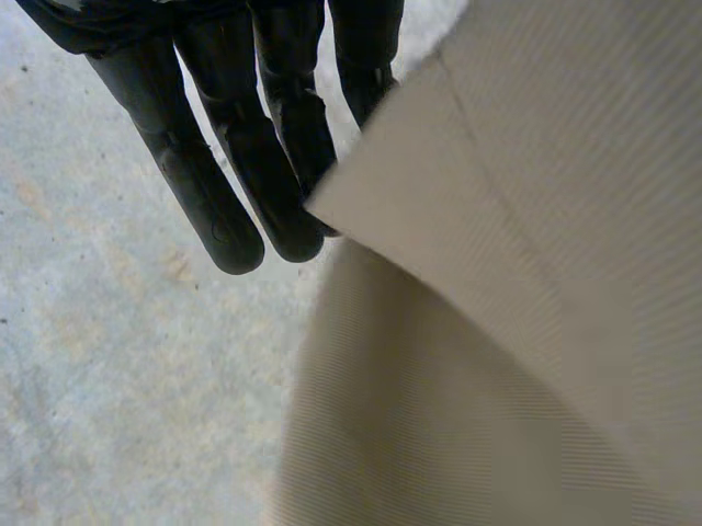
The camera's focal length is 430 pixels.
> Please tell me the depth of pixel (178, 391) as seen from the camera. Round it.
Roughly 19 in
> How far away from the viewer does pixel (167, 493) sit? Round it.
Roughly 18 in
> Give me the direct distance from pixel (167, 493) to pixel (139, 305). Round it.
Roughly 8 in
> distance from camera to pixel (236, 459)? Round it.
Roughly 19 in
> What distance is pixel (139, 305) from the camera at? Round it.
Roughly 20 in
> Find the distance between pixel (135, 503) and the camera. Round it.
Roughly 18 in
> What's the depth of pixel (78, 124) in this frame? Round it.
Roughly 21 in
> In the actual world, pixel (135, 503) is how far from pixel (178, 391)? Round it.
Roughly 5 in
